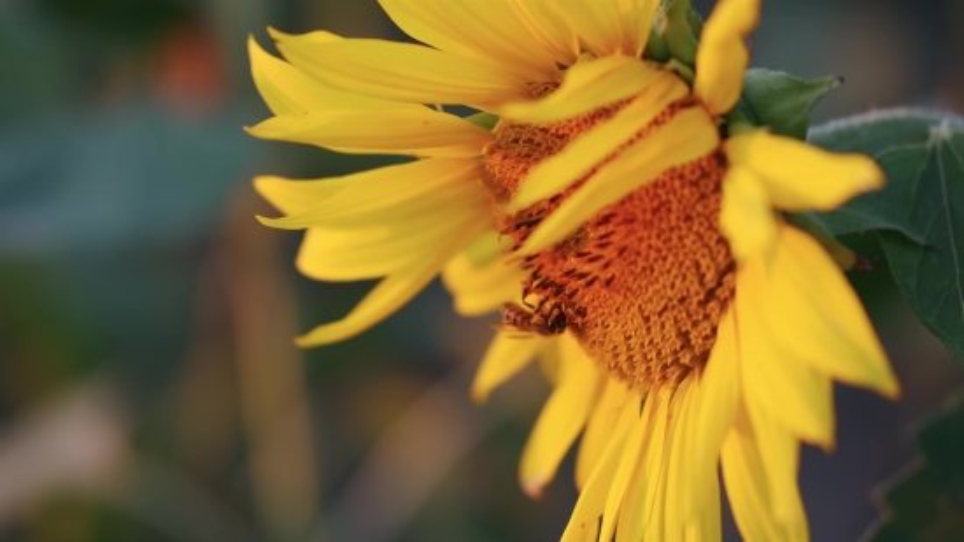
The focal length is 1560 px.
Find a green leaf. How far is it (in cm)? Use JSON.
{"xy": [782, 100], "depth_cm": 26.0}
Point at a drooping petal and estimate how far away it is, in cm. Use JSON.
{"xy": [405, 72], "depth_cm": 27.1}
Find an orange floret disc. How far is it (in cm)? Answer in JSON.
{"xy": [623, 256], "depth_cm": 27.9}
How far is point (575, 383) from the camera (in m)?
0.333
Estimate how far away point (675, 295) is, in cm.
27.6
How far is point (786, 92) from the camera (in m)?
0.260
